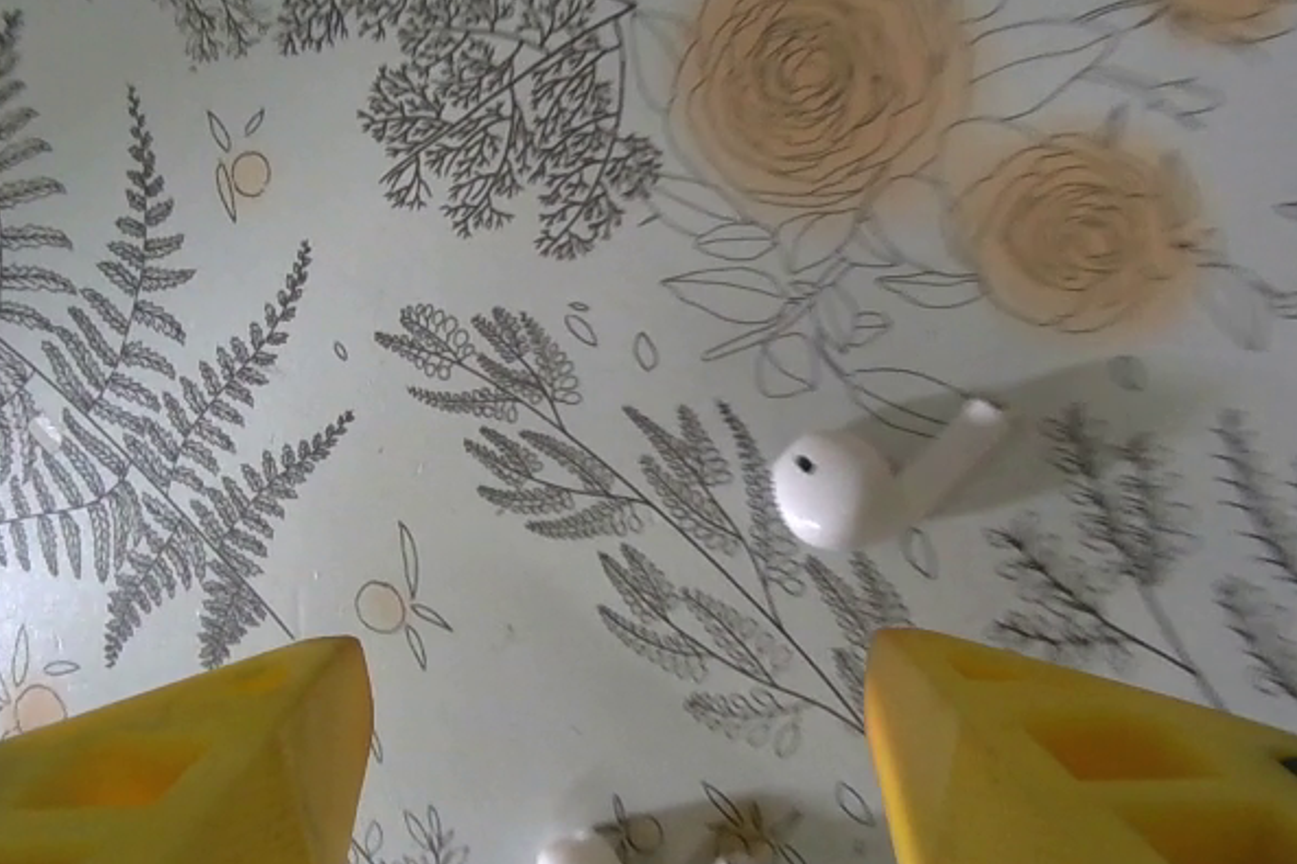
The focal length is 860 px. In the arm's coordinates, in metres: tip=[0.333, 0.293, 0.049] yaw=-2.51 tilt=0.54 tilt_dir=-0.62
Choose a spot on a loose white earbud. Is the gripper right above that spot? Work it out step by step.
Loose white earbud: at (865, 477)
Going straight down, the gripper lands at: (657, 606)
Gap right in the picture ≈ 0.028 m
Gap up in the picture ≈ 0.019 m
Picture right, in the arm's axes = (cos(yaw), sin(yaw)) = (cos(-2.51), sin(-2.51)) = (-0.807, -0.590)
Picture up, in the arm's axes = (-sin(yaw), cos(yaw)) = (0.590, -0.807)
Move = gap right × picture right + gap up × picture up = 0.028 × (-0.807, -0.590) + 0.019 × (0.590, -0.807) = (-0.011, -0.032) m
New position = tip + move = (0.333, 0.293) + (-0.011, -0.032) = (0.322, 0.261) m
Length of the move = √((-0.011)² + (-0.032)²) = 0.034 m
Lined up (within 0.02 m)? 0.034 ≥ 0.02, so no
